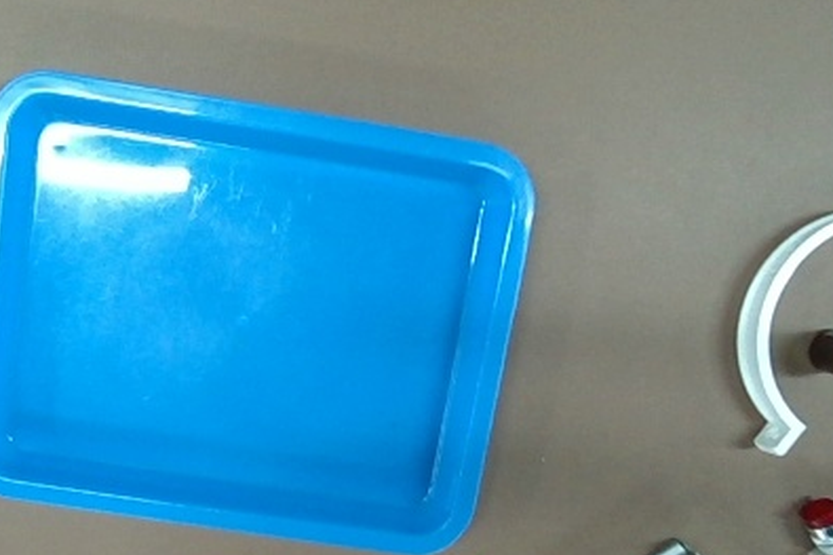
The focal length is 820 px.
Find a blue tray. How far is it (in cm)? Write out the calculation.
Location: (241, 309)
Edge pixels: (208, 524), (268, 108)
Size in the image = sqrt((268 - 208)^2 + (524 - 108)^2) = 420 px
Actual size: about 26.0 cm
Distance from the camera = focal length * actual size / size in the image = 820 * 26.0 / 420 = 50.8 cm
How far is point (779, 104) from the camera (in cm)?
52.1
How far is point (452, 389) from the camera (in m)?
0.54
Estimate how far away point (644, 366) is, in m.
0.55
